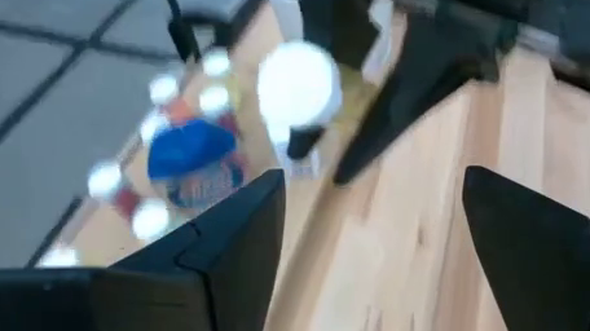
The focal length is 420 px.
Operator: To swap the places of the white cap seen at (x=298, y=84) and the red-filled vial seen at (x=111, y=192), which way in the image must the red-filled vial move, right or left? Format: JSON
Robot: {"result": "right"}
Operator: Hand placement for shoving the red-filled vial away from the gripper: left or right side of it, from the camera's view? Format: JSON
Robot: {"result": "right"}
Operator: Using the usual image convention with the origin at the top-left corner, which has a greater row index: the red-filled vial or the white cap seen at (x=298, y=84)? Format: JSON
Robot: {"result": "the red-filled vial"}
Operator: Trimming the image from the top edge downward, which of the white cap seen at (x=298, y=84) or the red-filled vial stays visible longer? Format: JSON
Robot: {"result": "the red-filled vial"}
